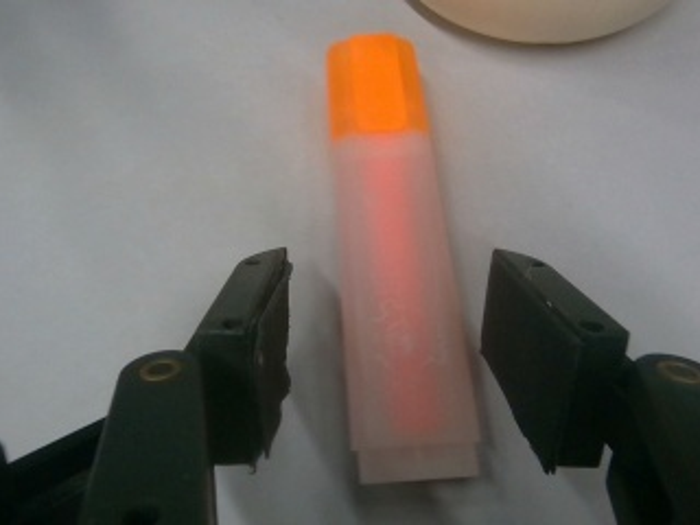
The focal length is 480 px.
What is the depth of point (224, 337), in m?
0.068
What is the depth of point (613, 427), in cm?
6.8
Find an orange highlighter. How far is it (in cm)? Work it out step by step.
Position in the image: (397, 272)
Opposite edges: (339, 261), (448, 253)
Size in pixels = sqrt((448 - 339)^2 + (261 - 253)^2) = 109 px
True size: about 2.5 cm
Distance = focal length * true size / size in pixels = 480 * 2.5 / 109 = 11.0 cm
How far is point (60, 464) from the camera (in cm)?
6.1
